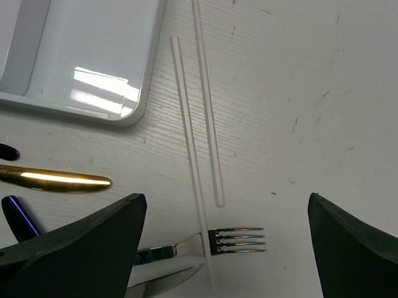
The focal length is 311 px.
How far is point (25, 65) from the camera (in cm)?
24.3
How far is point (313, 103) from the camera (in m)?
0.303
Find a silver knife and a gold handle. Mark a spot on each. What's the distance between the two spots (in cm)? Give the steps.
Silver knife: at (161, 281), depth ≈ 27.5 cm
Gold handle: at (49, 181), depth ≈ 25.4 cm
Difference in the image plane ≈ 12.6 cm
Depth difference = 27.5 - 25.4 = 2.1 cm
Distance = sqrt(difference in the image plane^2 + depth difference^2) = sqrt(12.6^2 + 2.1^2) = 12.8 cm
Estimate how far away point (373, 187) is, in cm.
31.8
